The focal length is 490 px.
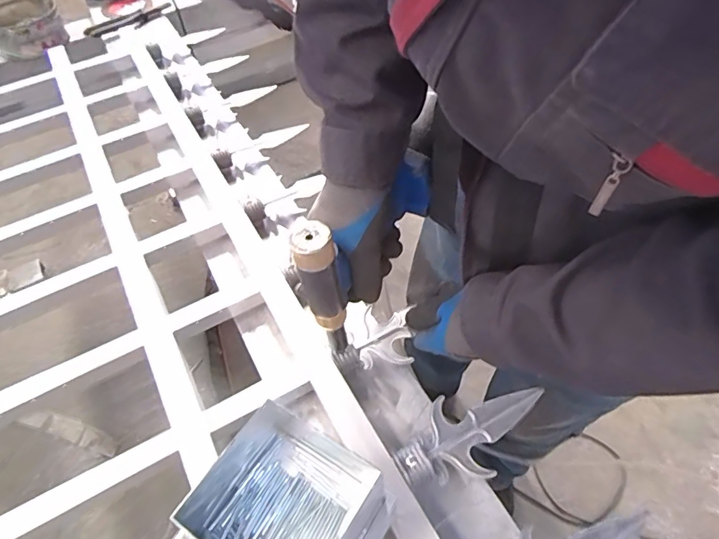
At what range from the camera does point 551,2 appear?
0.591 feet

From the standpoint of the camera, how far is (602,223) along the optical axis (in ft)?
1.287

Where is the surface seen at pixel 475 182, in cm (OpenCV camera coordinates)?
(10.1, -7.6, 43.2)

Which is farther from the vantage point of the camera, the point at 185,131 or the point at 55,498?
the point at 185,131

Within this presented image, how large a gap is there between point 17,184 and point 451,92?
0.751m

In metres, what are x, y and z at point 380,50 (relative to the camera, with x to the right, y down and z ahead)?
(0.016, -0.162, 0.367)

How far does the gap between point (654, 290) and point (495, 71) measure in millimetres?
211

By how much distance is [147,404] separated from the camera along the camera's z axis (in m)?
1.217

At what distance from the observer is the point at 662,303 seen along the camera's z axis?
0.337 meters

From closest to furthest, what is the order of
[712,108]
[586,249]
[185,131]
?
1. [712,108]
2. [586,249]
3. [185,131]

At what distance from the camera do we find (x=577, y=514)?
1031mm

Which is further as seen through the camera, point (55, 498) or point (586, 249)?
point (55, 498)

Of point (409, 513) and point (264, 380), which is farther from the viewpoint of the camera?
point (264, 380)

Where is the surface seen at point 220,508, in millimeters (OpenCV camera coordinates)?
(-107, 183, 376)

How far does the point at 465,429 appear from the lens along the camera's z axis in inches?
19.04

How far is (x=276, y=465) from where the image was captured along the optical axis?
39.7cm

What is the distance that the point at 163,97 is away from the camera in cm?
86.9

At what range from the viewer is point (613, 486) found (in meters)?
1.039

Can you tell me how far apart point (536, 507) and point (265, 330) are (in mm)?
805

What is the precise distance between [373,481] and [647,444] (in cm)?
99.3

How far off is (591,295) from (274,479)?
287mm

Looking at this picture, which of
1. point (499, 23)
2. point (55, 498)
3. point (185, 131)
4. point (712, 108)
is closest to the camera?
point (712, 108)

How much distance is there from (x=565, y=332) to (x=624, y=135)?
233 mm
